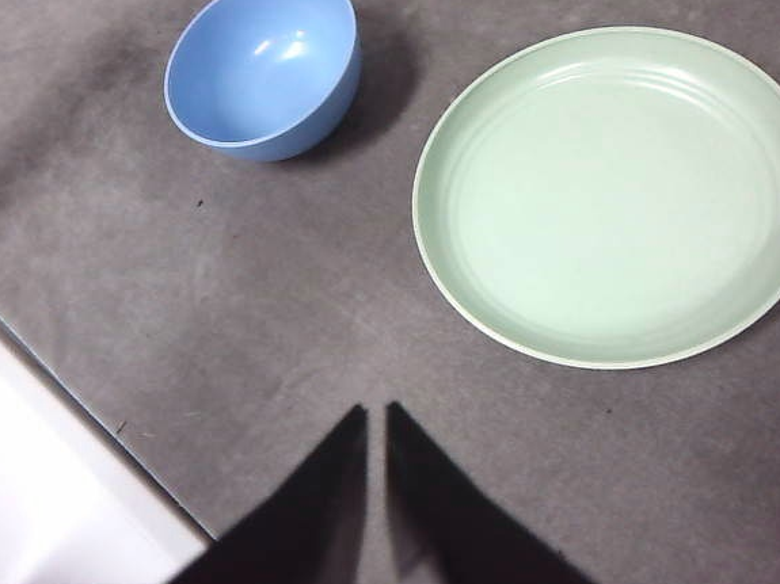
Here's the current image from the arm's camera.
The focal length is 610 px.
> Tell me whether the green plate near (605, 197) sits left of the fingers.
No
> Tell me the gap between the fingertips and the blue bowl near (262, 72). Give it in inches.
14.9 inches
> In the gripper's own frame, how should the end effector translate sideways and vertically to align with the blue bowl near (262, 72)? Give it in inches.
Left 3.2 inches / up 2.0 inches
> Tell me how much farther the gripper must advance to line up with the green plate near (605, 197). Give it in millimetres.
229 millimetres
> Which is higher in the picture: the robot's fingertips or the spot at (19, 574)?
The robot's fingertips
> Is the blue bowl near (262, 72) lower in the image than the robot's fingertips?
No
